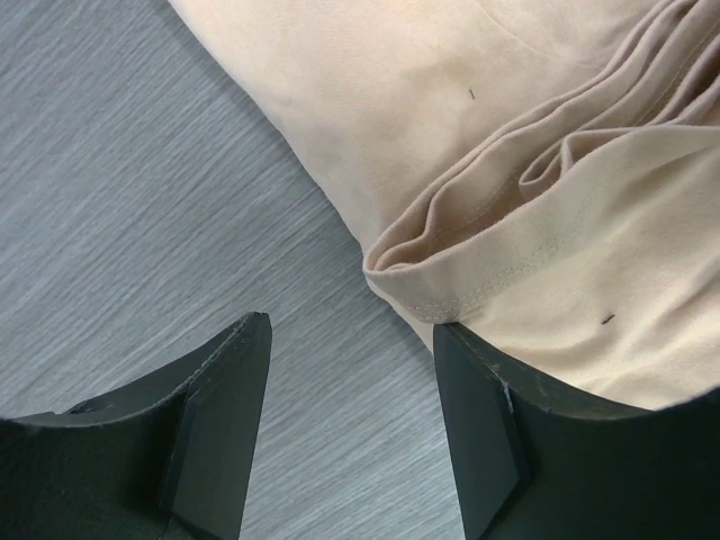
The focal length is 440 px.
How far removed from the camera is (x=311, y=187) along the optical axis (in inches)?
7.92

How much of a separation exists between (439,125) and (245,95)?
0.095m

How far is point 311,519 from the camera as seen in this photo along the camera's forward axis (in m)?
0.216

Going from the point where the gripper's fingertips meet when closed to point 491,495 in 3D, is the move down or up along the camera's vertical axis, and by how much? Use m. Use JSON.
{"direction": "down", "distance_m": 0.027}

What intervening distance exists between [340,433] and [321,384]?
26 mm

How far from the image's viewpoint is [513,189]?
15.6cm

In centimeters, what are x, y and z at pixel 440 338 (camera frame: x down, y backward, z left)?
(2.1, -13.9, -2.5)

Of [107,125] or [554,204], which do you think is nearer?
[554,204]

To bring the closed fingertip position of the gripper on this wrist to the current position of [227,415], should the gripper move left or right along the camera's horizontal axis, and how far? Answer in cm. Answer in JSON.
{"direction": "left", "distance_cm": 2.8}

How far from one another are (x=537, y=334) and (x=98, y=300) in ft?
0.676

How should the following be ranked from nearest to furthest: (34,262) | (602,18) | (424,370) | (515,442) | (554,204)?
(515,442)
(554,204)
(602,18)
(424,370)
(34,262)

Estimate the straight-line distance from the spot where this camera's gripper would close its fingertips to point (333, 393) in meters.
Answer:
0.071

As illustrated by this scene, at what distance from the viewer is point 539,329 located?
158 mm

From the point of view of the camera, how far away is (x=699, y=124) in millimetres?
143

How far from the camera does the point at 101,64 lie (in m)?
0.209

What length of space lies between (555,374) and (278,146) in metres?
0.150

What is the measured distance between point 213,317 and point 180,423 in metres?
0.144

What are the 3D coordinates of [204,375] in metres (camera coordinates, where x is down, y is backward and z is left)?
(0.021, -0.091, 0.033)

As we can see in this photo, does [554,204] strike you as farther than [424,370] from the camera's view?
No

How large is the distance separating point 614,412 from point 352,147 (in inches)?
4.87

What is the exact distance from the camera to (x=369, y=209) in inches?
6.64

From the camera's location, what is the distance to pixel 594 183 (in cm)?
14.0

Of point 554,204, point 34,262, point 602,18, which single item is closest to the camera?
point 554,204

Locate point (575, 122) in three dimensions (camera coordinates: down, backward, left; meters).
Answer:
(-0.053, -0.153, -0.075)

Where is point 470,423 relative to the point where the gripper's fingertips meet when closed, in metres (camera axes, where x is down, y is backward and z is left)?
(0.017, 0.046, -0.029)

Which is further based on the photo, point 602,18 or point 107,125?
point 107,125

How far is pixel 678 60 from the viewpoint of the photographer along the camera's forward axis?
14.8 cm
